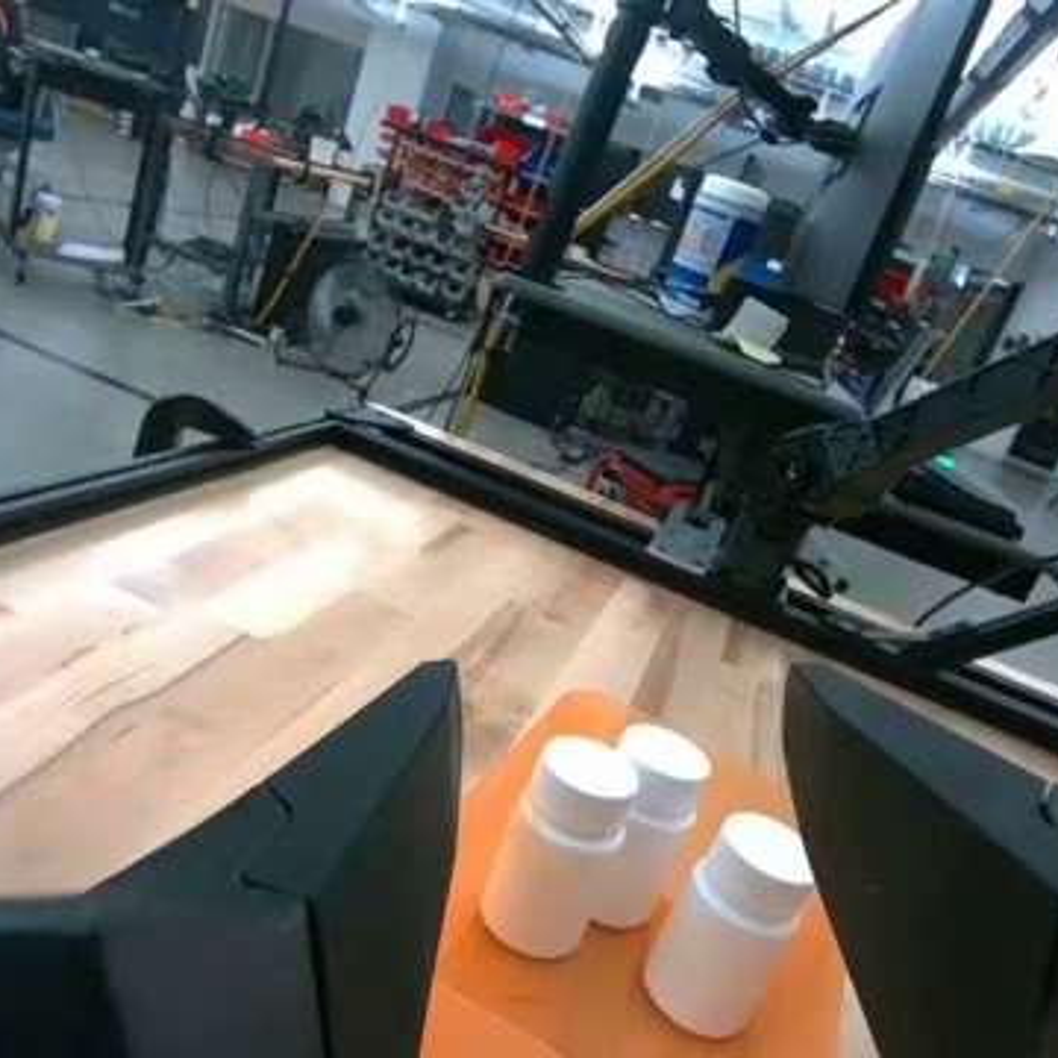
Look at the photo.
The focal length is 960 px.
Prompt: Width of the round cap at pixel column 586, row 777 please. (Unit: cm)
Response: about 3.3 cm

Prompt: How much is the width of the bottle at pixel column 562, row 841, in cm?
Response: about 3.5 cm

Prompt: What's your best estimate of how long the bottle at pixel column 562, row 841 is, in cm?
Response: about 7.9 cm

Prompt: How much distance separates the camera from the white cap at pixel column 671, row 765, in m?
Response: about 0.351 m

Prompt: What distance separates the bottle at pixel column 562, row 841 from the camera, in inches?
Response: about 12.7 in

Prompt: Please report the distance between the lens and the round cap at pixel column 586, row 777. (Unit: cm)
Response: about 32.6 cm

